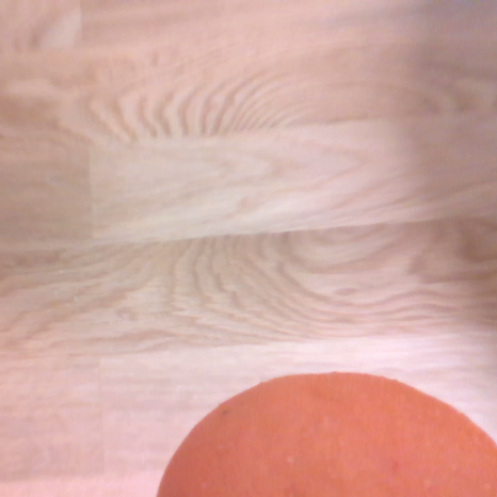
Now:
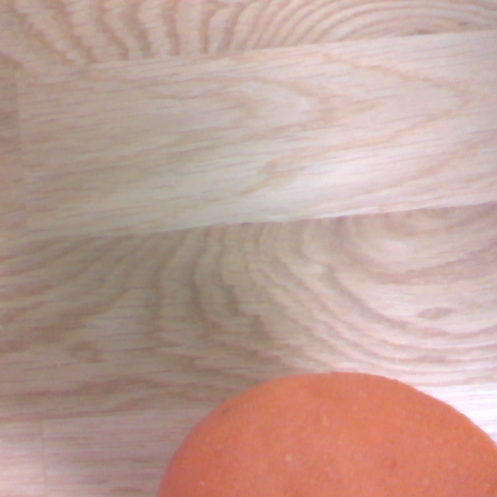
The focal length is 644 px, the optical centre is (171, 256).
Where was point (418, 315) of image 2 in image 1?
[335, 292]
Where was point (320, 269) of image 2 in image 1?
[273, 264]
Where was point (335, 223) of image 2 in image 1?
[283, 235]
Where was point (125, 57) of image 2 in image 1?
[154, 136]
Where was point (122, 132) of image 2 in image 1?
[151, 180]
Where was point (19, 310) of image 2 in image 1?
[87, 288]
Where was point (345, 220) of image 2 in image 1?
[289, 234]
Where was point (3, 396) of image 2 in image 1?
[76, 340]
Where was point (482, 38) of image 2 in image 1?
[373, 125]
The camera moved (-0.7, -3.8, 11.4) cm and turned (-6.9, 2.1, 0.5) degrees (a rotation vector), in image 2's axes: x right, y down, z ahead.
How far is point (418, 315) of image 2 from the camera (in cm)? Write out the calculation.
Same point in image 1: (335, 292)
Lens distortion: small
Without the rotation = (335, 292) rotated by (6.9, -2.1, -0.5) degrees = (310, 213)
Parallax in x = 310 - 418 = -108 px
Pixels from centre = 310 - 171 = 139 px
Depth = (focal length × move right - pixels from centre × move ahead) / parallax = (644 × (-0.7) - 139 × 11.4) / (-108) = (-450.8 - 1584.6) / (-108) = -2035.4 / (-108) = 18.8 cm
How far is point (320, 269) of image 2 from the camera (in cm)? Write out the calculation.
Same point in image 1: (273, 264)
Lens distortion: small
Without the rotation = (273, 264) rotated by (6.9, -2.1, -0.5) degrees = (249, 186)
Parallax in y = 186 - 269 = -83 px
Pixels from centre = 186 - 256 = -70 px
Depth = (focal length × move down - pixels from centre × move ahead) / parallax = (644 × (-3.8) - (-70) × 11.4) / (-83) = (-2447.2 - (-798)) / (-83) = -1649.2 / (-83) = 19.9 cm
